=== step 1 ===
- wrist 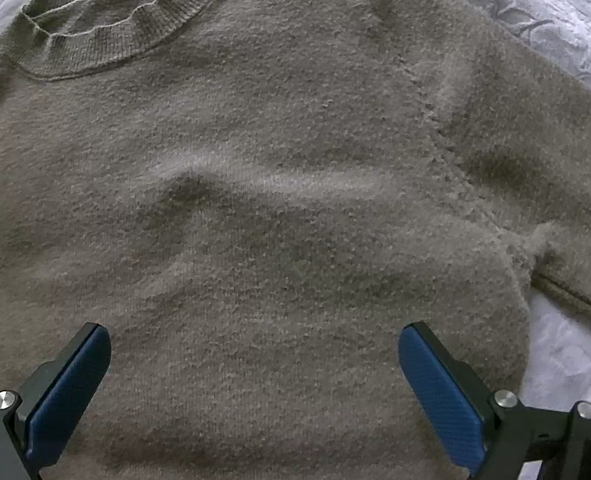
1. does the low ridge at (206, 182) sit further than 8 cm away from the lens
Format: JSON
{"result": true}
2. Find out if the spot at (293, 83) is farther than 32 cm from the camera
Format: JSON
{"result": false}
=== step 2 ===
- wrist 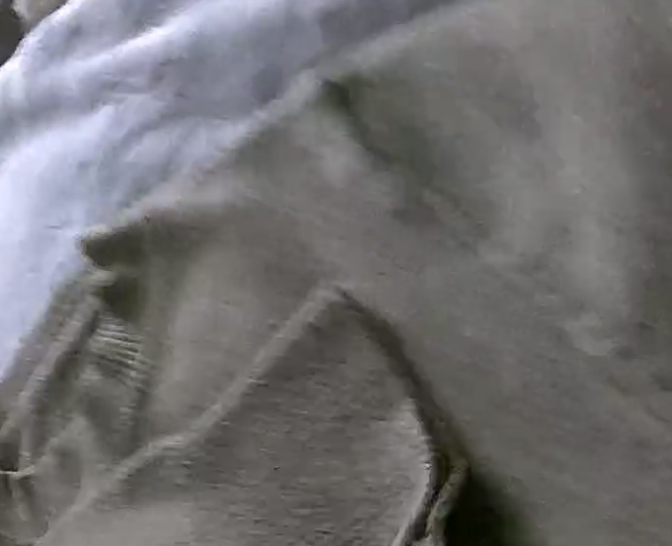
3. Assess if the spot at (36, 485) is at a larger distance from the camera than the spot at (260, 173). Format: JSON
{"result": true}
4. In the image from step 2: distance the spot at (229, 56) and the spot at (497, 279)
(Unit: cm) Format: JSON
{"result_cm": 14.7}
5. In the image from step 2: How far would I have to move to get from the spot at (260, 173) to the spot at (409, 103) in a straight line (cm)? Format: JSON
{"result_cm": 5.1}
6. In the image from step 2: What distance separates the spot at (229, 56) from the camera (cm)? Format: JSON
{"result_cm": 21.9}
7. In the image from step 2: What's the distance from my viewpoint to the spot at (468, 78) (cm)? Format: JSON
{"result_cm": 14.9}
